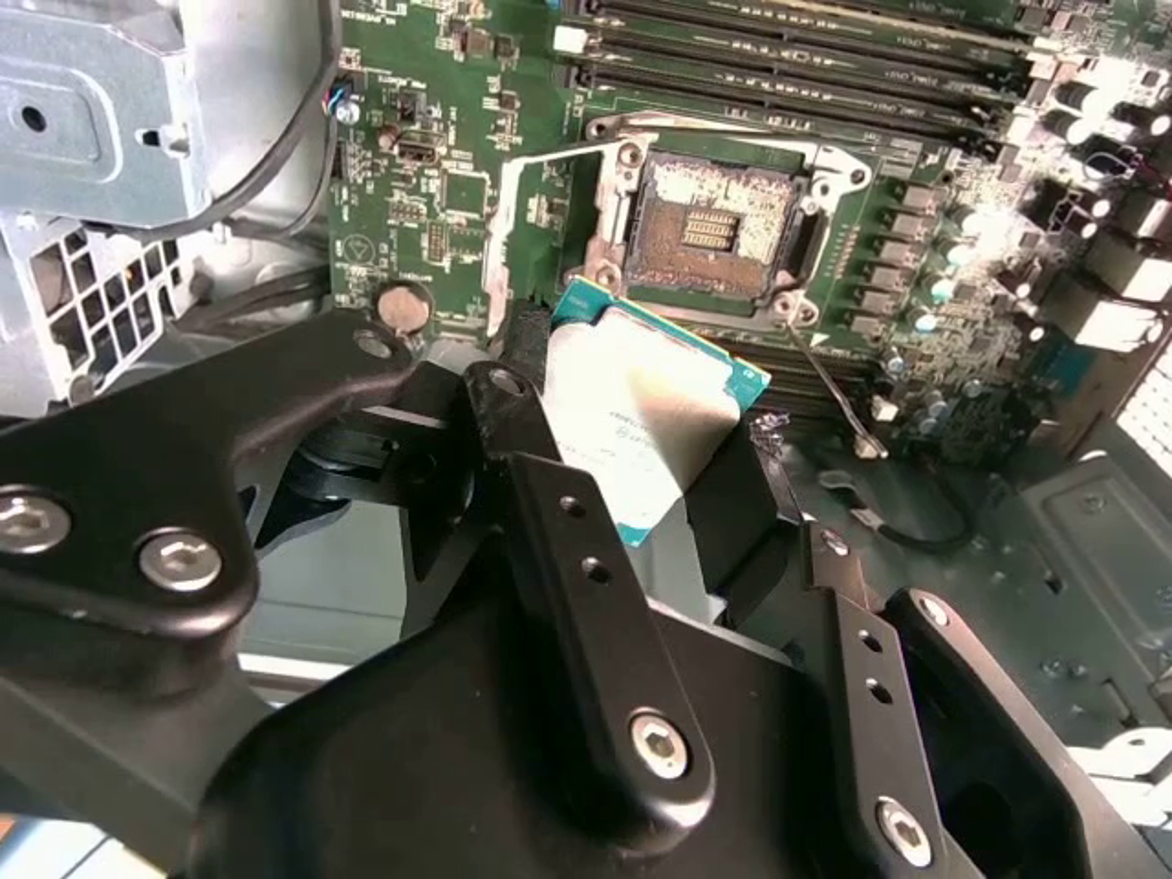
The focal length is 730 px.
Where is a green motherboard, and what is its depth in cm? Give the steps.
Position in the image: (872, 178)
Edges: (332, 230), (1117, 230)
Span in pixels = 1117 - 332 = 785 px
True span ≈ 29.3 cm
Depth = focal length × true span / span in pixels = 730 × 29.3 / 785 = 27.2 cm
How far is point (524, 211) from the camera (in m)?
0.270
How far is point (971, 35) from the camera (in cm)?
22.8
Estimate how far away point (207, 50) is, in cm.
24.8
